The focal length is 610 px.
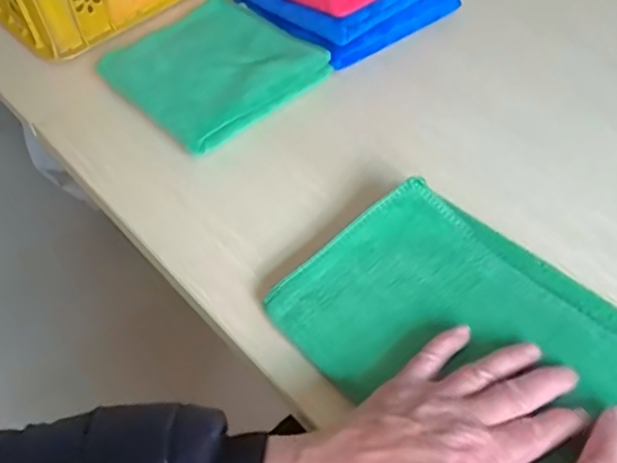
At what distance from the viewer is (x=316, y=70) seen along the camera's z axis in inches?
23.33

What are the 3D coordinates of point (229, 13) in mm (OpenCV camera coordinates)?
(-89, -243, 679)

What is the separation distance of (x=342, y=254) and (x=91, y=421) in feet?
0.673

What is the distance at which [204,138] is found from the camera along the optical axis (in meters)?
0.532

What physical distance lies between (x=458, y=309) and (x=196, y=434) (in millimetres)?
197

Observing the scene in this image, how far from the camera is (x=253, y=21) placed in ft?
2.144

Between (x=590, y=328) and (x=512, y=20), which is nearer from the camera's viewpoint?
(x=590, y=328)

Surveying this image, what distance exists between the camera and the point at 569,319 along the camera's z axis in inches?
16.06

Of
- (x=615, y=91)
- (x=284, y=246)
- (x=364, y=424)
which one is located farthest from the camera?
(x=615, y=91)

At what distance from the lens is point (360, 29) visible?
2.013 feet

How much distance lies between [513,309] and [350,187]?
0.162 metres

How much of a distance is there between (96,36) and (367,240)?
0.443 meters

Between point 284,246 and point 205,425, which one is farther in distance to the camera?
point 284,246

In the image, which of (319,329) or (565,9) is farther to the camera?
(565,9)

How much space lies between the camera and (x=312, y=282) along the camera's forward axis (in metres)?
0.429

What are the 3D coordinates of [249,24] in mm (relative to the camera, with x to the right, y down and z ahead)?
(-63, -219, 648)

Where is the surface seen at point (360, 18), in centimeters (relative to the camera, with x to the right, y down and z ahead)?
(5.0, -20.9, 61.0)

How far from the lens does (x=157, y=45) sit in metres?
0.632

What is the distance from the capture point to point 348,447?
31.8 cm

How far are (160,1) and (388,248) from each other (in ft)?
1.564

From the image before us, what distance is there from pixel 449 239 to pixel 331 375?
135mm

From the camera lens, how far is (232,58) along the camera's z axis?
0.604m

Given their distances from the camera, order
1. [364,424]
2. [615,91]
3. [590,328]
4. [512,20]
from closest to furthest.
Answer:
[364,424] < [590,328] < [615,91] < [512,20]
